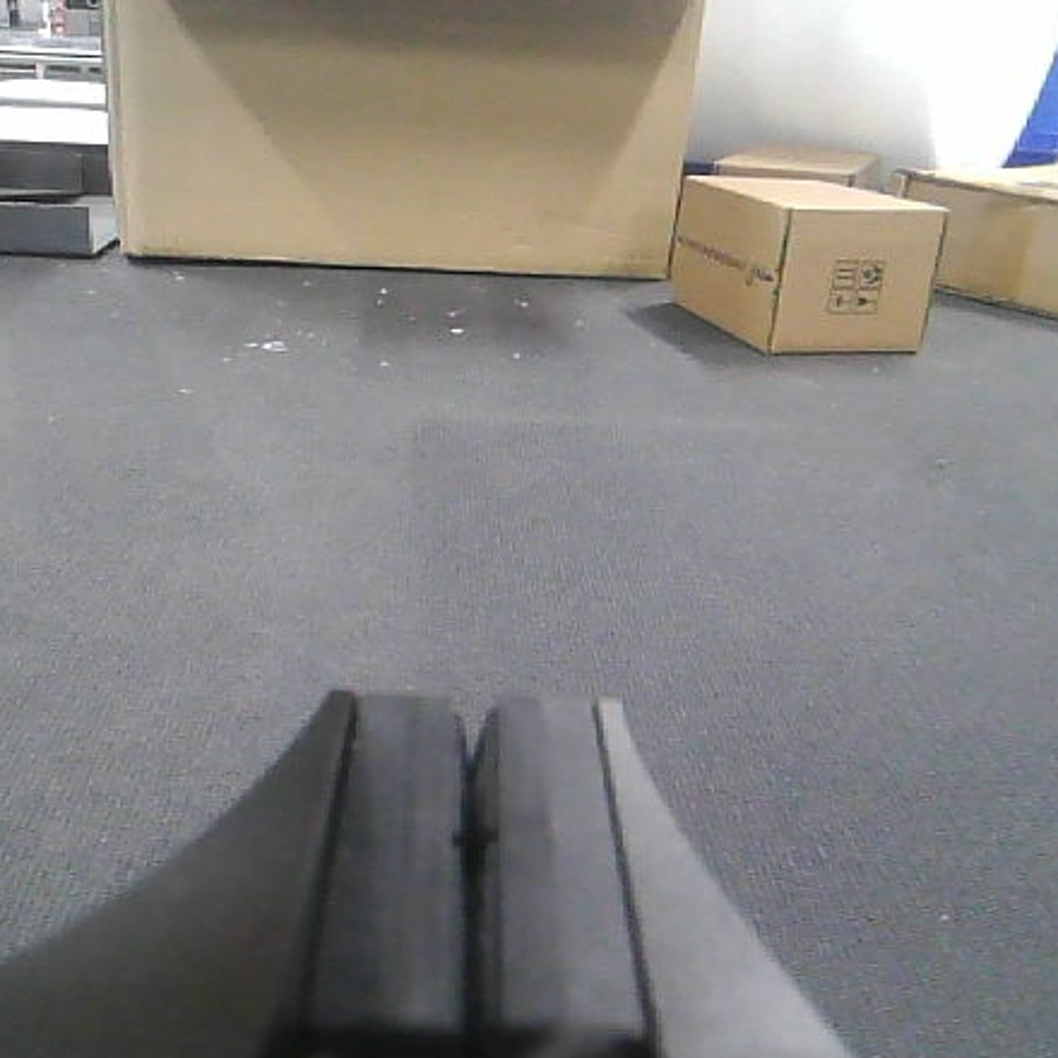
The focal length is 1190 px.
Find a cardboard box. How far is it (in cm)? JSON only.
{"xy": [801, 265], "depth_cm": 75.4}
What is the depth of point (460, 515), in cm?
51.2
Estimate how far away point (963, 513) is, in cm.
54.5
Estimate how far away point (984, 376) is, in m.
0.763
